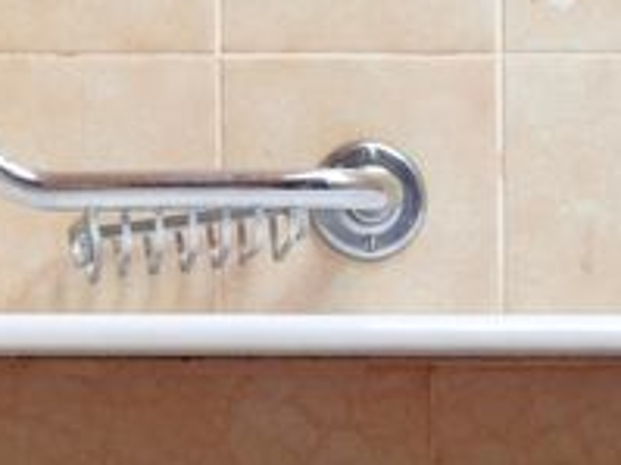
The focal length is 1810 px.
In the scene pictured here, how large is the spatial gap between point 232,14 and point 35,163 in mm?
194

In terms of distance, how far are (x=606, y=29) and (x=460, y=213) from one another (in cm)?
19

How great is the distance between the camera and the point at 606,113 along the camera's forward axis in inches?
57.4

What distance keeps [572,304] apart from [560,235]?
0.05 m

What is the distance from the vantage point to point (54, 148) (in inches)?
55.3

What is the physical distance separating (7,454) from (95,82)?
2.50 ft

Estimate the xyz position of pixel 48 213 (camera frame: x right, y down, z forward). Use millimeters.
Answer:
(-204, -14, 1406)

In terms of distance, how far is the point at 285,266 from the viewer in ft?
4.65

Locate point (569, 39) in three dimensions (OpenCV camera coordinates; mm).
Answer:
(201, -152, 1455)

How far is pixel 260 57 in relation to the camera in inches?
56.0

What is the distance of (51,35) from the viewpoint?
1405mm

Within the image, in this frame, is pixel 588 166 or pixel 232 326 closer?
pixel 232 326

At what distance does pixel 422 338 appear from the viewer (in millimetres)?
690

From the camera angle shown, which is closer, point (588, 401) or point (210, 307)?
point (588, 401)

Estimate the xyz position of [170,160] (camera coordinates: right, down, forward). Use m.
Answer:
(-0.11, -0.06, 1.42)

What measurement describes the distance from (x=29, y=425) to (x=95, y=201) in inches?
23.0

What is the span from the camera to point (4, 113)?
140cm

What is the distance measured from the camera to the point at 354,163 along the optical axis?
1.42 meters

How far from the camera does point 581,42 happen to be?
1.46 m

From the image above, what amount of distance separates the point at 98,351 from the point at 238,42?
768mm
